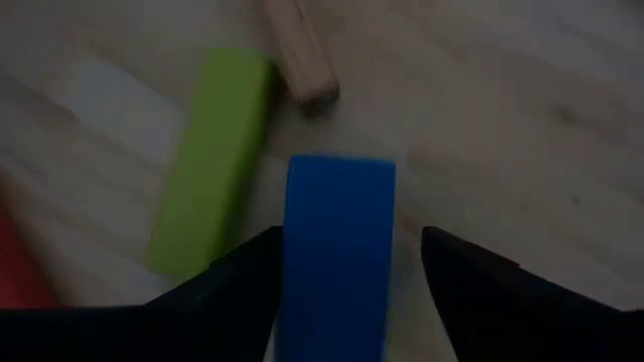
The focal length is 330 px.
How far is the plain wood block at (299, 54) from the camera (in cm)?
9.9
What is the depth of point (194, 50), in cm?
11.6
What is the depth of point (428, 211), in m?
0.112
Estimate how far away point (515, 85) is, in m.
0.113
